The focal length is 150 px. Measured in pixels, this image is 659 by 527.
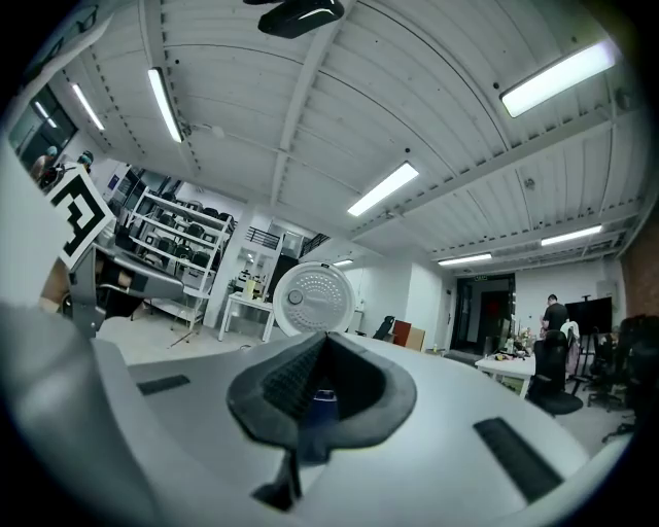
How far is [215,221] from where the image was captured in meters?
2.205

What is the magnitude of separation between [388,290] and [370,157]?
9.755 ft

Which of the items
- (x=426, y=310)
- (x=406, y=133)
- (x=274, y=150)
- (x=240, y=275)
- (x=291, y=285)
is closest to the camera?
(x=291, y=285)

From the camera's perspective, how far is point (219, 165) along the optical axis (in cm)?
229.4

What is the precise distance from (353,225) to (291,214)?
4.607 feet

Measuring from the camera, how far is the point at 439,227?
2.597 metres

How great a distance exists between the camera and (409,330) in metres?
2.732

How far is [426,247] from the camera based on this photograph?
3413 mm

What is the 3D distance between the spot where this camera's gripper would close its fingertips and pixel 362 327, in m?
4.314

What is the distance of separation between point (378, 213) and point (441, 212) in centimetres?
110.4

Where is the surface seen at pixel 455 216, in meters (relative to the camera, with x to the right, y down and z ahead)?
(2.128, -0.686, 2.159)

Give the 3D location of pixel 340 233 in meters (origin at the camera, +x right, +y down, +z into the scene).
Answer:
(0.250, -0.582, 3.706)

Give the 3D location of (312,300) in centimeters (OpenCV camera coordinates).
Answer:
(-5.6, 13.8, 48.6)

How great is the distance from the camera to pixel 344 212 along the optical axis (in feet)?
9.964

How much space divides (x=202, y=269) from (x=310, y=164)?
7.495ft

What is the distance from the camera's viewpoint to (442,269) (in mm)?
3766

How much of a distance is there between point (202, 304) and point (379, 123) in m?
3.796

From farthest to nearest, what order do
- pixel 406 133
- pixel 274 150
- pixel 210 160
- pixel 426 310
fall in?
pixel 426 310, pixel 210 160, pixel 274 150, pixel 406 133

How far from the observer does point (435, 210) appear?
2.216 metres

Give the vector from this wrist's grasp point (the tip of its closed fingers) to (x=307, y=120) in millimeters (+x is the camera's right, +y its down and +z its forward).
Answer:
(-247, -1587, 1295)

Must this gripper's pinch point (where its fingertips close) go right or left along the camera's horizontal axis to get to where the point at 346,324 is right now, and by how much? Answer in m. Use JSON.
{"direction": "right", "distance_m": 0.061}

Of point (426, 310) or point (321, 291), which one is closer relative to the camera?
point (321, 291)

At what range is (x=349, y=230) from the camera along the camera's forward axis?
3.692 meters

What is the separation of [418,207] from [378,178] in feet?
2.377

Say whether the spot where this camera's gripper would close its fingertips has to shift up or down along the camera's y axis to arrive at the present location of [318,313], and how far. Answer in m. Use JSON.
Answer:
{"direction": "down", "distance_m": 0.128}

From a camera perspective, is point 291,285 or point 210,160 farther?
point 210,160

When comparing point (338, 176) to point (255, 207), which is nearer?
point (338, 176)
